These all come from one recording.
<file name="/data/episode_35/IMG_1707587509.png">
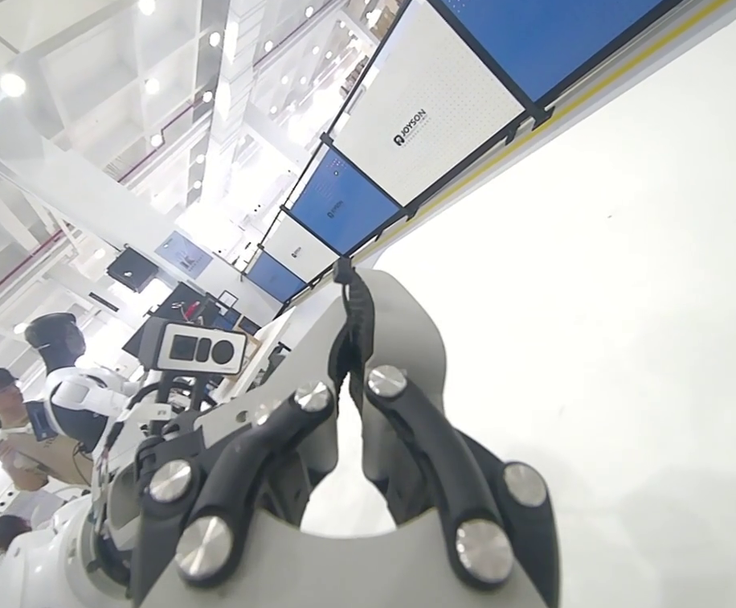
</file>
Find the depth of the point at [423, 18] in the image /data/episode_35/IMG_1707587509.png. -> 2.12 m
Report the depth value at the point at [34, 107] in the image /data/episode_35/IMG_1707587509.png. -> 4.82 m
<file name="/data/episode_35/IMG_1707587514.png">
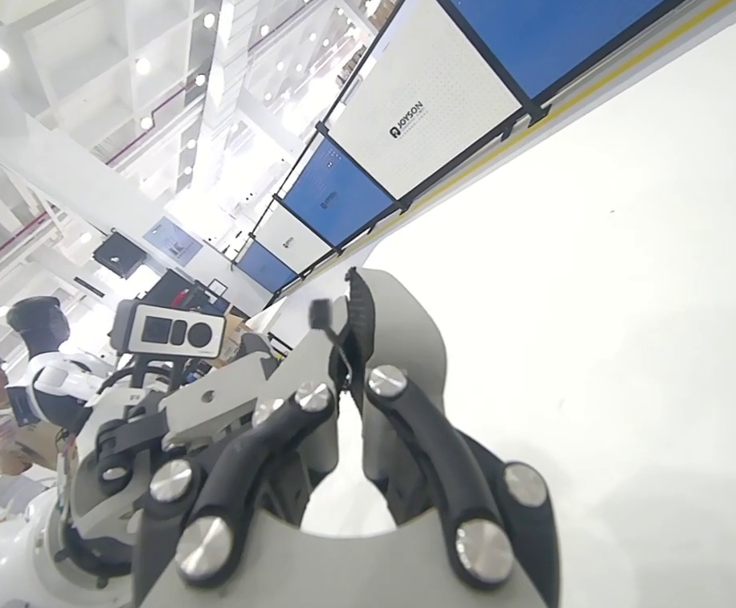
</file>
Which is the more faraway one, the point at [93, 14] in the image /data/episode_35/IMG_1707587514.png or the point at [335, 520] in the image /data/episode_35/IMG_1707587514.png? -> The point at [93, 14] in the image /data/episode_35/IMG_1707587514.png
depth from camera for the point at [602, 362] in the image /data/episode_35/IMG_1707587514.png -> 0.22 m
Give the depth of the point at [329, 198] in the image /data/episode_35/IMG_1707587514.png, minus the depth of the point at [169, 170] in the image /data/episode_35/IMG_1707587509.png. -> -2.71 m
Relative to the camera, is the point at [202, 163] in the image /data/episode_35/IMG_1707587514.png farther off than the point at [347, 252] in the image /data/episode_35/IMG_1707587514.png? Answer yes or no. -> Yes
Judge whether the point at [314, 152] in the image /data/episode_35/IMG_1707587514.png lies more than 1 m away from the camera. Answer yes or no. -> Yes
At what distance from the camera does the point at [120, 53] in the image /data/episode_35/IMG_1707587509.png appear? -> 5.34 m
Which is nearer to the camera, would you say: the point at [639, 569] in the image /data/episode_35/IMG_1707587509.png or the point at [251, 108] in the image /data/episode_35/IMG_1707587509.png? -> The point at [639, 569] in the image /data/episode_35/IMG_1707587509.png
